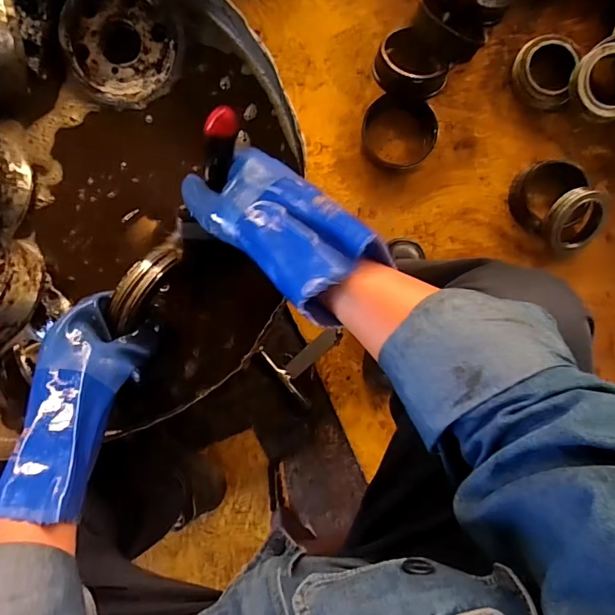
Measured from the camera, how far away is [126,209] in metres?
0.480

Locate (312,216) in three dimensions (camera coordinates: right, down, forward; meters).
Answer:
(0.004, -0.068, 0.326)

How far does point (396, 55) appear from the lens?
0.728m

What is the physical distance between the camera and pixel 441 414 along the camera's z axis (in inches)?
10.30

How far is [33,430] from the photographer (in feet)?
1.159

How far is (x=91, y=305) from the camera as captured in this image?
15.85 inches

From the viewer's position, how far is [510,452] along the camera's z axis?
22.7cm

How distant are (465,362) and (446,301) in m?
0.043

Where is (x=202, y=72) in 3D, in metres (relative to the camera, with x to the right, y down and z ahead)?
(-0.115, -0.257, 0.477)

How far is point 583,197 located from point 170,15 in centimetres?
61.7

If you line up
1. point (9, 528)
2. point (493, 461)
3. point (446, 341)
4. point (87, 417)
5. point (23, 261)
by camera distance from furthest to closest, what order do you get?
1. point (23, 261)
2. point (87, 417)
3. point (9, 528)
4. point (446, 341)
5. point (493, 461)

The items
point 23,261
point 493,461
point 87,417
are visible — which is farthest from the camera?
point 23,261

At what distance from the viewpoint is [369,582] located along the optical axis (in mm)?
220

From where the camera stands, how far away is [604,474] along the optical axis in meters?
0.185

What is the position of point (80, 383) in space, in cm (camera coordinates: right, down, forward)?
(-19.6, 6.5, 37.6)

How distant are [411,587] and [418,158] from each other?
2.217 ft

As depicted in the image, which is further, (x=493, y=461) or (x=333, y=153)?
(x=333, y=153)

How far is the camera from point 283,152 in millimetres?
485

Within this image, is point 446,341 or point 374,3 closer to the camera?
point 446,341

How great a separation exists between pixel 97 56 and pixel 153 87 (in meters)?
0.065

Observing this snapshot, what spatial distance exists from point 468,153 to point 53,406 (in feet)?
2.343

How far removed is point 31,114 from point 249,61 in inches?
9.55
